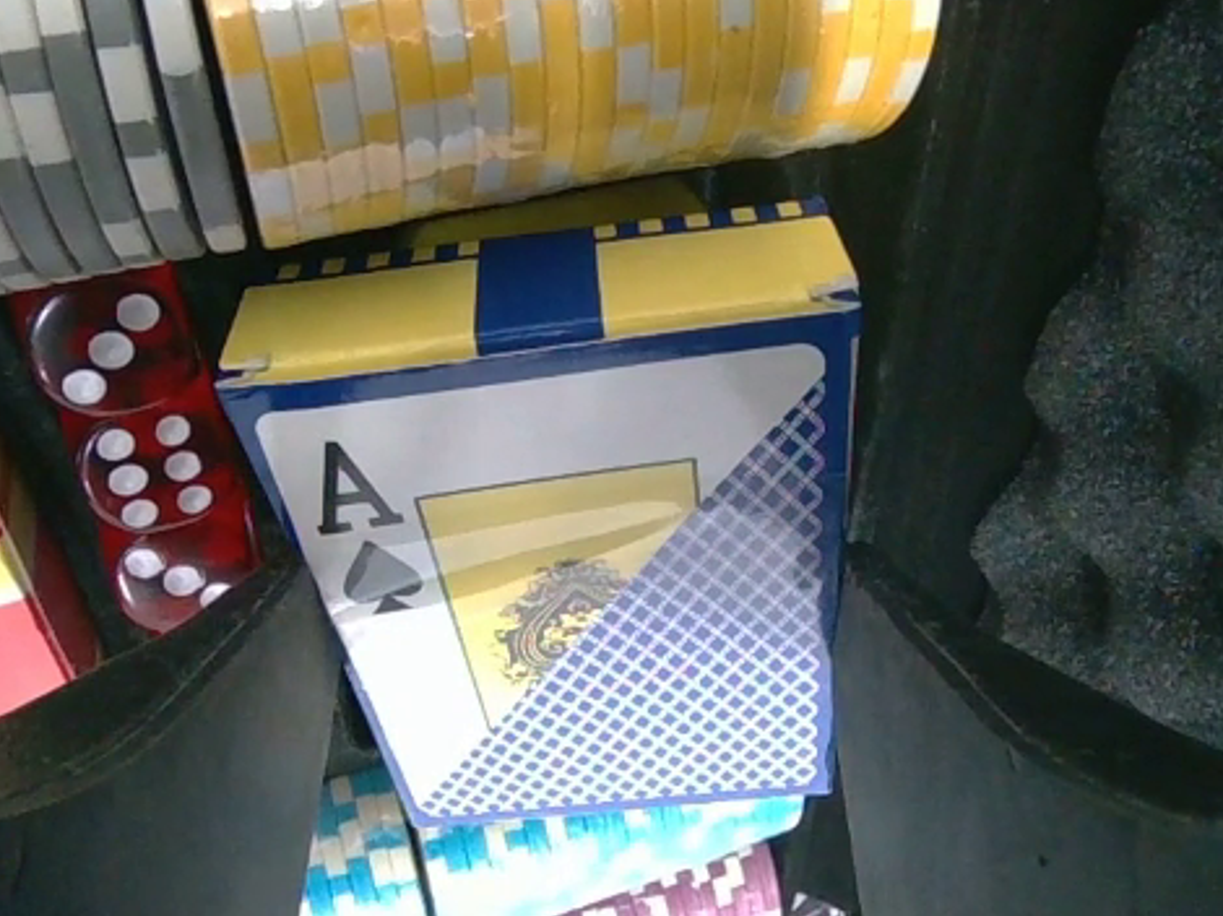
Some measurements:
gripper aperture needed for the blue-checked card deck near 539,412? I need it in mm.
60 millimetres

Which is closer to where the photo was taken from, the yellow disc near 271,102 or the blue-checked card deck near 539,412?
the yellow disc

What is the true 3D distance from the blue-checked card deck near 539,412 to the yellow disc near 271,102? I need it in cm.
4.0 centimetres

